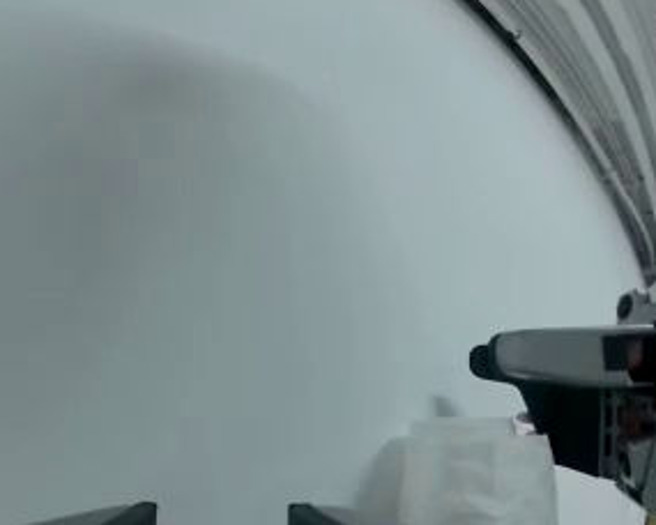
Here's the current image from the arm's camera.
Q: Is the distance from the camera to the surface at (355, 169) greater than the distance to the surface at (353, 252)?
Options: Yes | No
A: Yes
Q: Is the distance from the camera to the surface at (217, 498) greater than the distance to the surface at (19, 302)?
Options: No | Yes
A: Yes
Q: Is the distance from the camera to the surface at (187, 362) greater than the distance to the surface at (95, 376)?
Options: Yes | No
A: Yes
